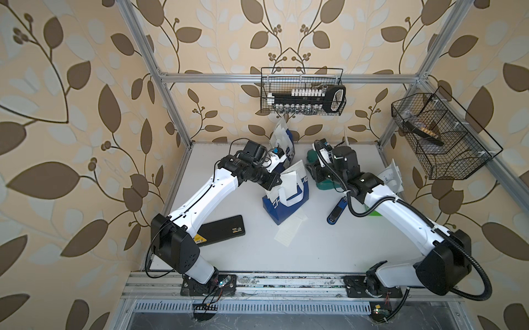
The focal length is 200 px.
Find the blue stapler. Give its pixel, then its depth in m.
(339, 207), 0.922 m
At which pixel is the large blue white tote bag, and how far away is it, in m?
(281, 135), 1.008 m
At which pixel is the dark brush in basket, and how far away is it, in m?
(424, 133), 0.759 m
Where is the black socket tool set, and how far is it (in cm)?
(329, 98), 85.3 cm
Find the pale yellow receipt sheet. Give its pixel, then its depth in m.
(286, 230), 0.896 m
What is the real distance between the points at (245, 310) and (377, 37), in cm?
115.0
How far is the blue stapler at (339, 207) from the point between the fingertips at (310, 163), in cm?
28.1
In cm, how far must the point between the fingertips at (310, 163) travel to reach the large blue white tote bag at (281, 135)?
26.6
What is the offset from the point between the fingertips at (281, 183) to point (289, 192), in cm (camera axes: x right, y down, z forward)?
3.3, 3.6, 0.8
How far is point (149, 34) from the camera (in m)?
0.81
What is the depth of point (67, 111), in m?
0.54
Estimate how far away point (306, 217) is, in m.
0.93
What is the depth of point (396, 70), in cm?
92.3
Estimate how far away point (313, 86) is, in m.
0.96
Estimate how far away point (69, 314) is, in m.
0.55
